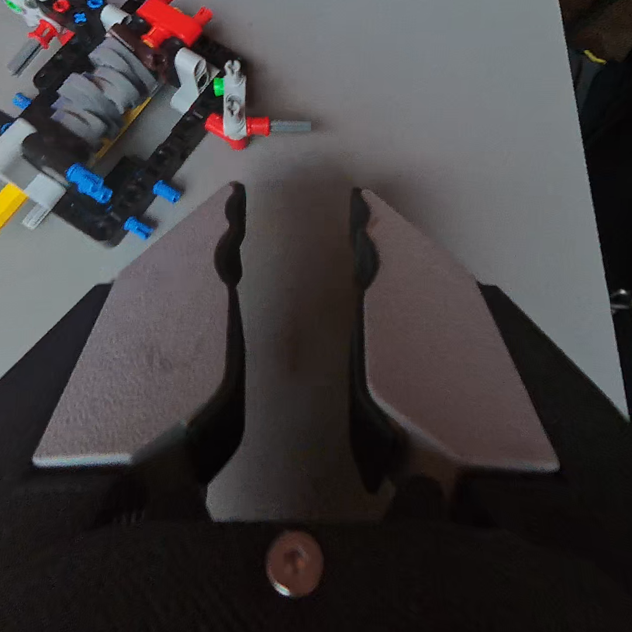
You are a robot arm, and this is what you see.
the depth at the surface at x=62, y=418? Give it in inches.
Answer:
2.8 inches
Say how far the surface at x=292, y=134 is from the surface at x=514, y=142. Give it in inches.
Answer:
3.6 inches
Distance from camera: which is greater, the surface at x=367, y=193 or the surface at x=159, y=110?
Answer:
The surface at x=159, y=110
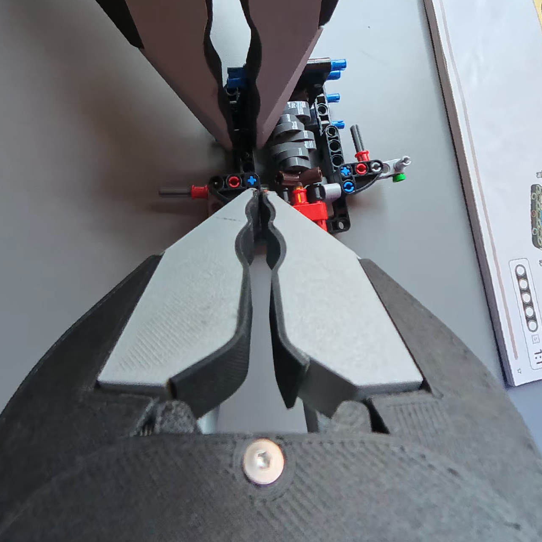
the depth at the surface at x=509, y=232? Give it in inches.
Answer:
8.3 inches
Say how far the surface at x=220, y=259 is from the surface at x=273, y=429. Give it in inches.
Answer:
4.8 inches
Distance from camera: which is greater, the surface at x=226, y=255 or the surface at x=273, y=429?
Answer:
The surface at x=273, y=429
